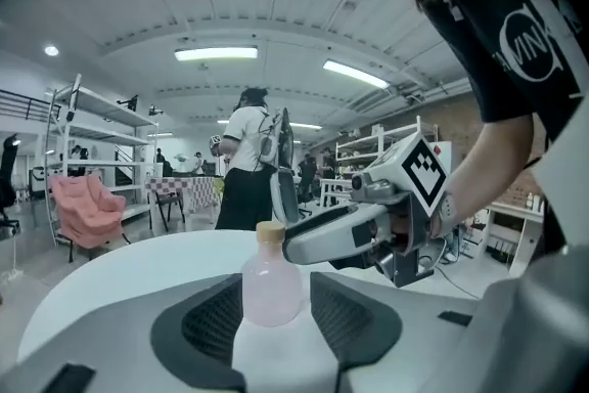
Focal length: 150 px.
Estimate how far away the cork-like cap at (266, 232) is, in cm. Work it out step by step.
True size: about 2.6 cm
Opposite edges: (257, 232), (284, 232)
Size in pixels = 284 - 257 = 27 px
Depth = focal length * true size / size in pixels = 150 * 2.6 / 27 = 14.4 cm
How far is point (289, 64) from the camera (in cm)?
229.6
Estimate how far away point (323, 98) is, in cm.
344.0
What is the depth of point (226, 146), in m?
0.98
